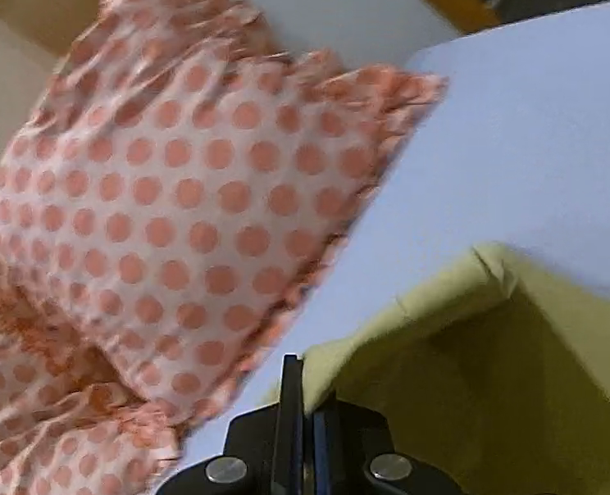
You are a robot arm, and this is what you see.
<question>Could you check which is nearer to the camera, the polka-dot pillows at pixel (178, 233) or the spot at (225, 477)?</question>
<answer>the spot at (225, 477)</answer>
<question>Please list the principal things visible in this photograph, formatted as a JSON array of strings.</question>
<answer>["polka-dot pillows with ruffled edges", "olive-green fabric", "light blue surface", "black gripper"]</answer>
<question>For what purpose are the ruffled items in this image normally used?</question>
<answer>They are normally used to support the head or body while a person rests, or as decoration.</answer>
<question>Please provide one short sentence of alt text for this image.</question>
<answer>A black gripper holds the edge of an olive-green fabric beside ruffled polka-dot pillows on a light blue surface.</answer>
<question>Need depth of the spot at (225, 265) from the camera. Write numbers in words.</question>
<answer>forty-five centimetres</answer>
